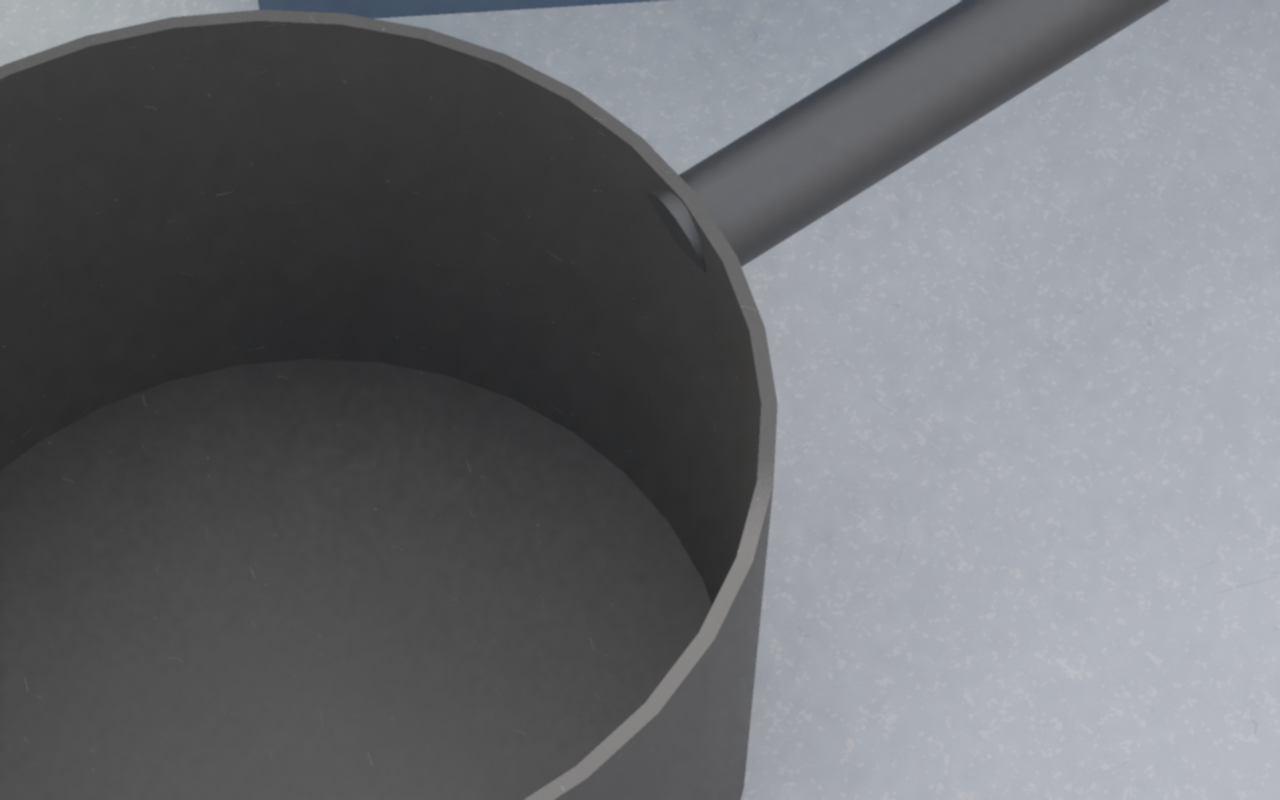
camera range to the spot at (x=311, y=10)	78 centimeters
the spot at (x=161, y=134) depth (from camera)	65 centimeters
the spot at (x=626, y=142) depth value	61 centimeters
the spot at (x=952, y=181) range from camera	75 centimeters
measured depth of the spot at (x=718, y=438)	63 centimeters
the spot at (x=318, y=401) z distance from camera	71 centimeters
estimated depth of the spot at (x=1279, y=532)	69 centimeters
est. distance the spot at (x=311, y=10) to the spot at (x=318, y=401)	12 centimeters
